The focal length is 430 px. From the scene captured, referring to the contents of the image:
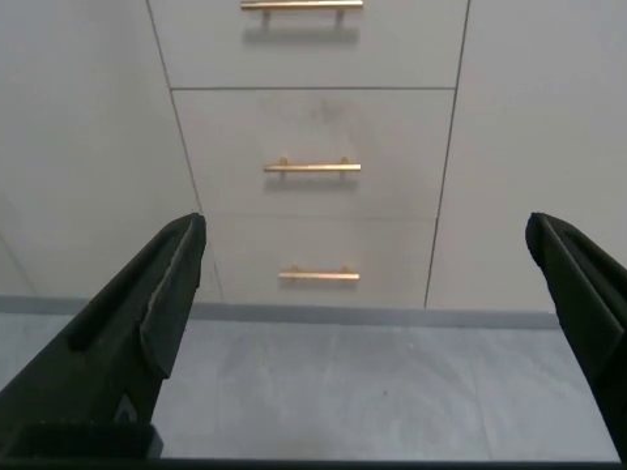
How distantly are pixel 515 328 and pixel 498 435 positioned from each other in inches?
9.45

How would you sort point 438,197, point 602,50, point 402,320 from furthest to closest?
point 402,320, point 438,197, point 602,50

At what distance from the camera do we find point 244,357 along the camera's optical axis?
912mm

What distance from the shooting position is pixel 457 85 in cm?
61.2

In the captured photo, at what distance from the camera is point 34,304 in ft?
3.44

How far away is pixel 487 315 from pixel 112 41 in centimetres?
84.9

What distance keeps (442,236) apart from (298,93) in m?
0.37

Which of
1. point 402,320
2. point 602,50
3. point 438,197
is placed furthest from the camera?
point 402,320

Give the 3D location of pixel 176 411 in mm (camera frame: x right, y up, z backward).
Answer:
(-263, -343, -839)

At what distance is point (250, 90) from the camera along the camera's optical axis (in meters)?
0.64

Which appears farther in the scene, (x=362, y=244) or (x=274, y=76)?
(x=362, y=244)

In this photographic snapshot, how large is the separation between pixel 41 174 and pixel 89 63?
255 mm

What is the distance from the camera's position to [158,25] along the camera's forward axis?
590 millimetres

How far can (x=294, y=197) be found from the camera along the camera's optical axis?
758mm

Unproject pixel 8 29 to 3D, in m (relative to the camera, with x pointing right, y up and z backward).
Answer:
(-0.424, 0.287, -0.615)

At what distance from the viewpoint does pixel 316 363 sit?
88.4 centimetres

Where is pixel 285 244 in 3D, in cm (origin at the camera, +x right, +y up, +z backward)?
(-5.3, -1.9, -83.4)

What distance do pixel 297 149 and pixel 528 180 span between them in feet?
1.29

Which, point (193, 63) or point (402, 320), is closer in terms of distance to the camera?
point (193, 63)

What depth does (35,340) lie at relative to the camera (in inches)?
39.35

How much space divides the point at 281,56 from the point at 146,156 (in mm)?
290

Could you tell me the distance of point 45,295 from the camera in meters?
1.02

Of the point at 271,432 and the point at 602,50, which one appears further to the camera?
the point at 271,432
